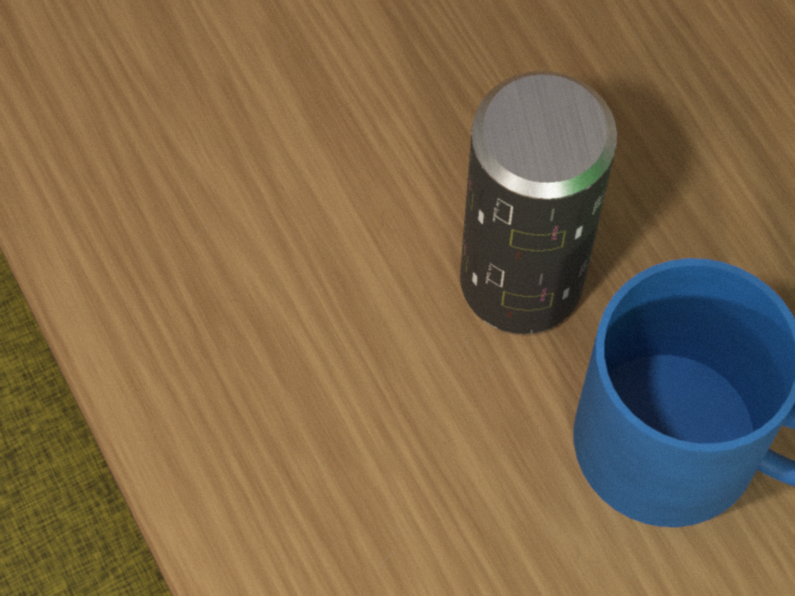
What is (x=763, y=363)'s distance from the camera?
28.80 inches

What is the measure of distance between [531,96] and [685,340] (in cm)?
14.1

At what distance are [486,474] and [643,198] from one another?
146mm

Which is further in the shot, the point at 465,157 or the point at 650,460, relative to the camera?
the point at 465,157

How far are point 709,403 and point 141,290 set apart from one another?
9.62 inches

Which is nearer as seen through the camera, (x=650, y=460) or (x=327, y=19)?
(x=650, y=460)

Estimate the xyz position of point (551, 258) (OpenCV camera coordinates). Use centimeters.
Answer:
(5.9, -1.5, 71.7)

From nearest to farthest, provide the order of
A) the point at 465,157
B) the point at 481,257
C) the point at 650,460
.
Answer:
1. the point at 650,460
2. the point at 481,257
3. the point at 465,157

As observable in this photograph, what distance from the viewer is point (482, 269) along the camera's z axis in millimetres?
744

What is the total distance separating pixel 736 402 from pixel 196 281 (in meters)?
0.234

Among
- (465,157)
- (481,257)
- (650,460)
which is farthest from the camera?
(465,157)

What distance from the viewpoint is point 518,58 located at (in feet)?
2.768

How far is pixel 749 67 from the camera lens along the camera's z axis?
84.2 centimetres

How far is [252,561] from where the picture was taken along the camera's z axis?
2.452 ft

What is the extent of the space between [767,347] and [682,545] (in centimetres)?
9.1

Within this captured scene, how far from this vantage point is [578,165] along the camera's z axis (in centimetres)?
67.0

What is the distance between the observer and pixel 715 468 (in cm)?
68.8

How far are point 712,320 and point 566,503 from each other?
95 mm

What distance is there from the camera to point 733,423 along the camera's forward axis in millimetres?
768

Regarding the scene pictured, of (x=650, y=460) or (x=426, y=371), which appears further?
(x=426, y=371)

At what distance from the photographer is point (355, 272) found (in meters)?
0.800

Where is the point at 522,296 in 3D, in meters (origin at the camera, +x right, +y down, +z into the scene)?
(0.050, -0.001, 0.748)

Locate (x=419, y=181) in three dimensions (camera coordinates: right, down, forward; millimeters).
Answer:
(10, -51, 818)
